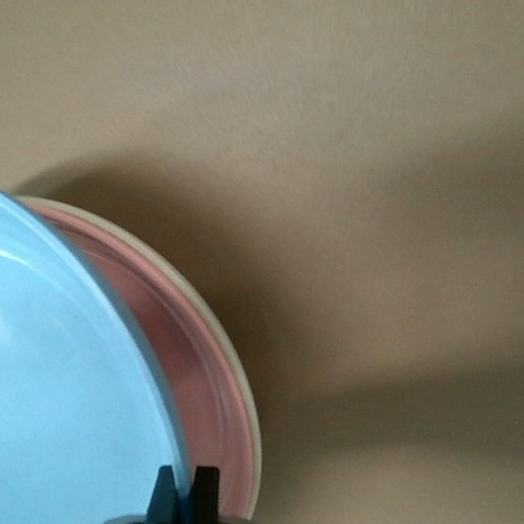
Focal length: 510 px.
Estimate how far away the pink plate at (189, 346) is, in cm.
18.5
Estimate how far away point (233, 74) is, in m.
0.181
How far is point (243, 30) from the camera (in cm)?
17.6
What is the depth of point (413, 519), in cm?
21.1
